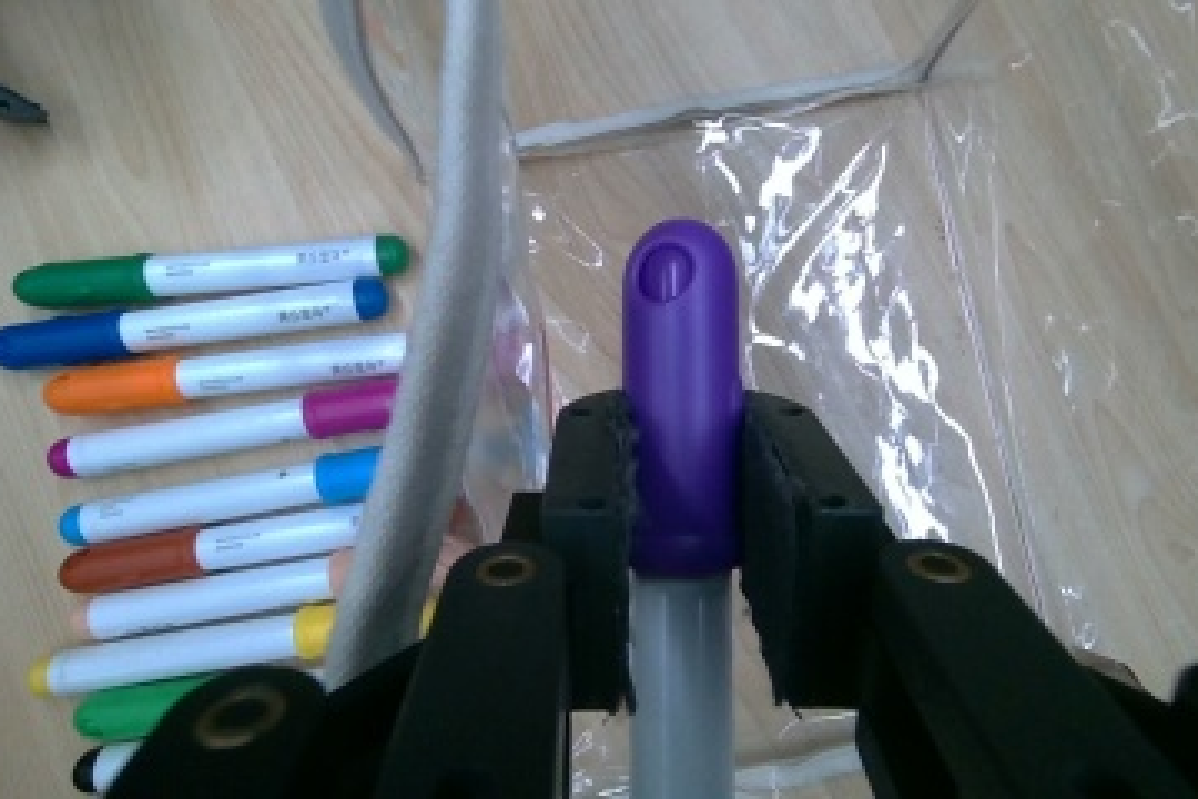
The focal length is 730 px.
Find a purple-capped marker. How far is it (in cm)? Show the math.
Location: (683, 391)
Opposite edges: (630, 397), (740, 397)
Apparent size = 740 - 630 = 110 px
Physical size ≈ 1.6 cm
Depth = focal length · physical size / apparent size = 730 · 1.6 / 110 = 10.6 cm
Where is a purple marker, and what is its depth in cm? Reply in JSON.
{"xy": [344, 407], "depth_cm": 24.6}
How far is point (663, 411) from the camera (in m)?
0.10
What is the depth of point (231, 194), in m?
0.27
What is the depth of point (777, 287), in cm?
27.1
